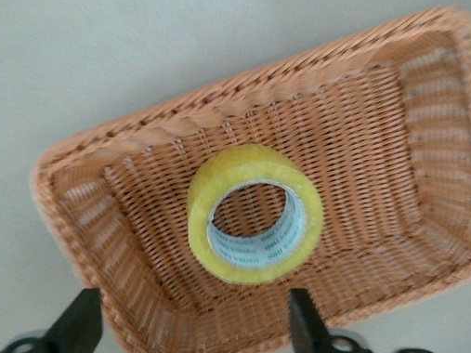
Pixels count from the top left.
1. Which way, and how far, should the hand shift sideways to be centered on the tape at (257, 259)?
4.4 cm to the right.
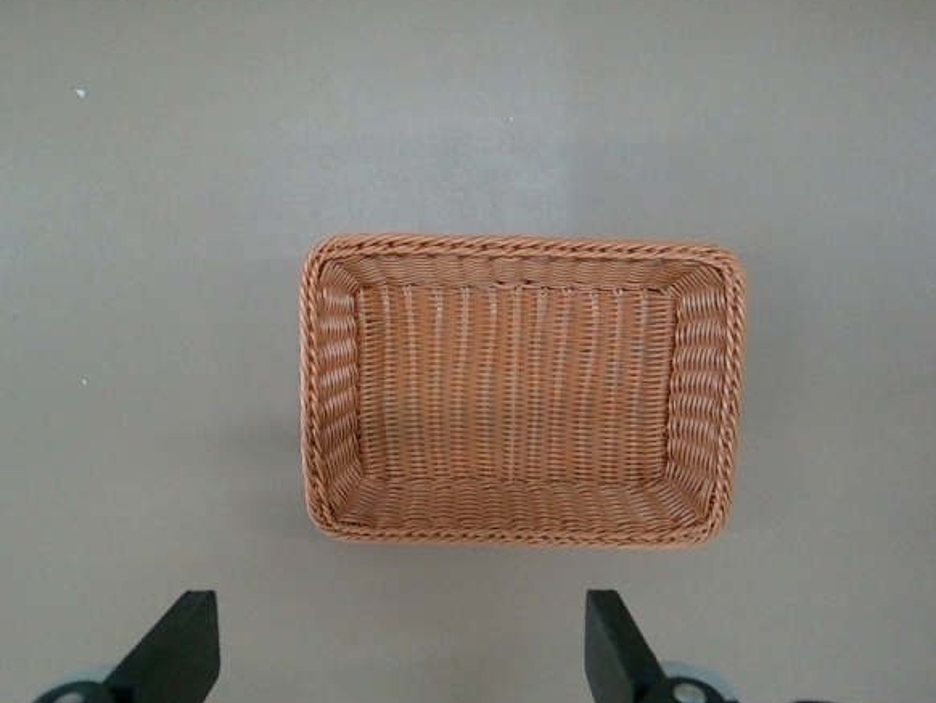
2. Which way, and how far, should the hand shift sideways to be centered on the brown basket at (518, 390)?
7.6 cm to the right.
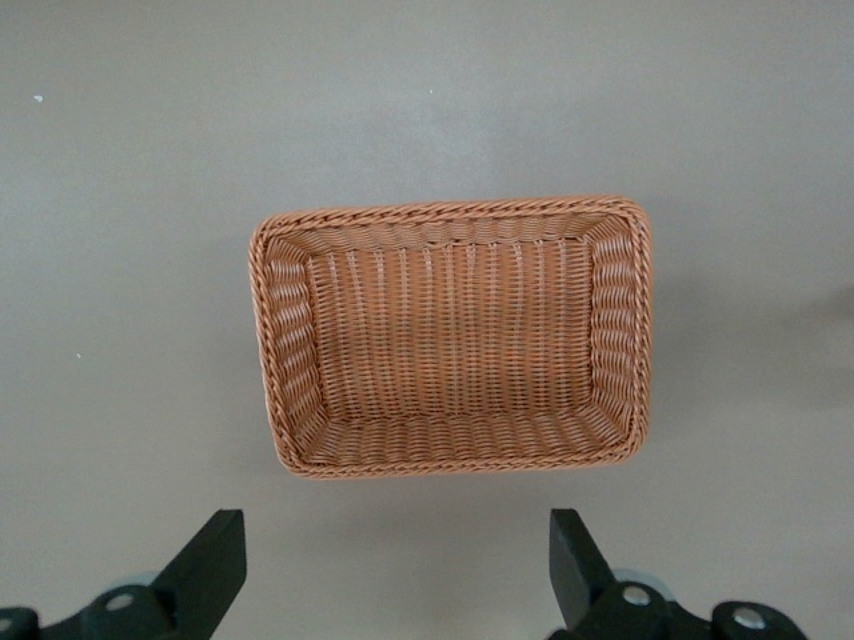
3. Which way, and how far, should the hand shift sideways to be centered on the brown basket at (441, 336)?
1.9 cm to the right.
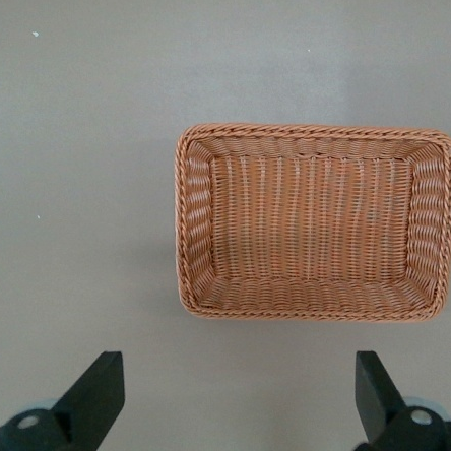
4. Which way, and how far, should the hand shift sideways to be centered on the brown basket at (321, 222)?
8.7 cm to the right.
